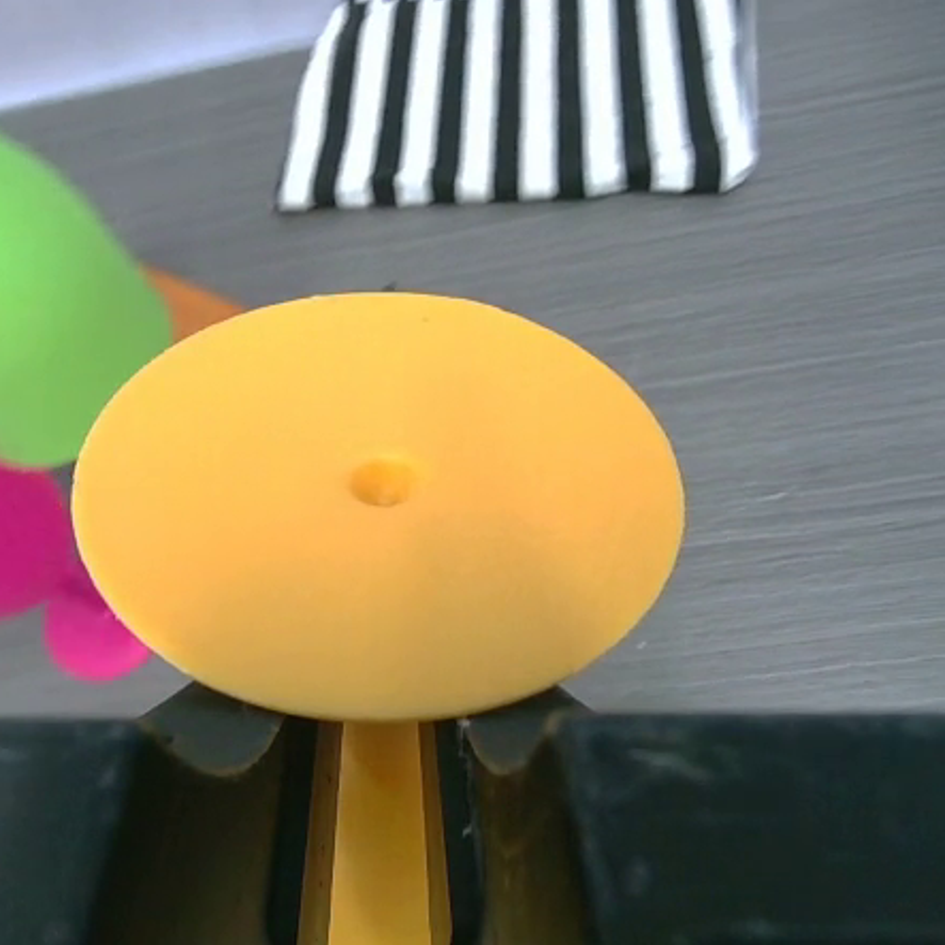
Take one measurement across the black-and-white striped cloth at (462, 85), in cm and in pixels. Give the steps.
Actual span ≈ 28.9 cm
Endpoints: (299, 92), (753, 74)
Apparent span = √((753 − 299)² + (92 − 74)²) = 454 px
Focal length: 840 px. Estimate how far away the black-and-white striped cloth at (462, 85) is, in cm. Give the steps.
Depth = focal length × actual span ÷ apparent span = 840 × 28.9 ÷ 454 = 53.5 cm
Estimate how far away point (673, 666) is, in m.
0.377
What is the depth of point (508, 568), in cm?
9.2
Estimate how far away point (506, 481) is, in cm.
10.2
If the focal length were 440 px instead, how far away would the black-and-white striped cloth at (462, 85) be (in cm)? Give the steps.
Depth = focal length × actual span ÷ apparent span = 440 × 28.9 ÷ 454 = 28.0 cm
